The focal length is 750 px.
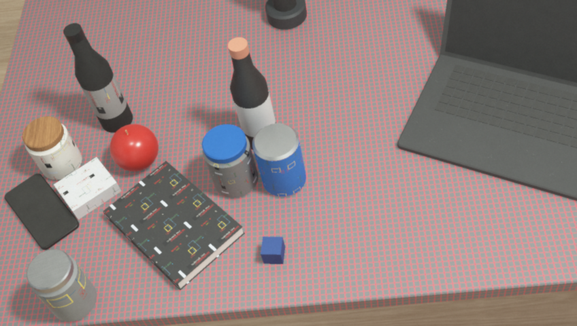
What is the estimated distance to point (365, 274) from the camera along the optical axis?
1.135 m

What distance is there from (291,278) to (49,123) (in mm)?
493

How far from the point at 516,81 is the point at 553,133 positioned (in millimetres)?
125

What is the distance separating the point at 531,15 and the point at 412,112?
25.1 cm

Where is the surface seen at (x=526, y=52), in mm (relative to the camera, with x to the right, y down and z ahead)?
(408, -189, 1281)

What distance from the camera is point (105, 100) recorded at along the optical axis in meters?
1.299

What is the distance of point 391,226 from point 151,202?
0.396 metres

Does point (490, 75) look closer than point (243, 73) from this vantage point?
No

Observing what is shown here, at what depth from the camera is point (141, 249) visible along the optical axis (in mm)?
1190

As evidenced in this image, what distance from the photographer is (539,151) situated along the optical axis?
47.67 inches

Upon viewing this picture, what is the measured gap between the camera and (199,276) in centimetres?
117.1

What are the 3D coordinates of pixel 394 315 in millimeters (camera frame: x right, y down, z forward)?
(277, 400, 1963)

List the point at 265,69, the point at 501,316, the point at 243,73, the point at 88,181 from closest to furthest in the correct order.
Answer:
1. the point at 243,73
2. the point at 88,181
3. the point at 265,69
4. the point at 501,316

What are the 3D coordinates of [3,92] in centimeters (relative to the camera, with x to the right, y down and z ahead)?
(-55.9, -14.0, 147.1)

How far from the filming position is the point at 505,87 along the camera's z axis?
1296 mm

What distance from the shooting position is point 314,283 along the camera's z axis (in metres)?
1.137

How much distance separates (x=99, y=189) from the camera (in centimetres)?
126.1

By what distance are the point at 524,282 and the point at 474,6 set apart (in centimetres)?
47.9

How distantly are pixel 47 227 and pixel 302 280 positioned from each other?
0.445 m

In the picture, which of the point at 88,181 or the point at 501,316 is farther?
the point at 501,316

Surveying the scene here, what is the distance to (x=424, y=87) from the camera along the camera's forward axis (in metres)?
1.322

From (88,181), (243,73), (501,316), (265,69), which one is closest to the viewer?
(243,73)
